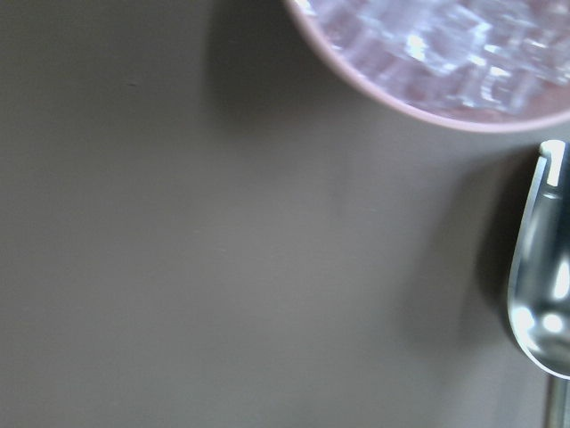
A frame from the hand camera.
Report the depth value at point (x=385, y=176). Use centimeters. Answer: about 28.7 centimeters
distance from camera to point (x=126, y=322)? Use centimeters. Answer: about 27.8 centimeters
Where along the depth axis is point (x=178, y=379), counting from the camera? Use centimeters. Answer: about 29.3 centimeters
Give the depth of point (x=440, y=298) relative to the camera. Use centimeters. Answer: about 31.4 centimeters
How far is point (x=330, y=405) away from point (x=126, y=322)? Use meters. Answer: about 0.166 meters
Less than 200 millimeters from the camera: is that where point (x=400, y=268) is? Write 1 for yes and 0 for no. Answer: 0
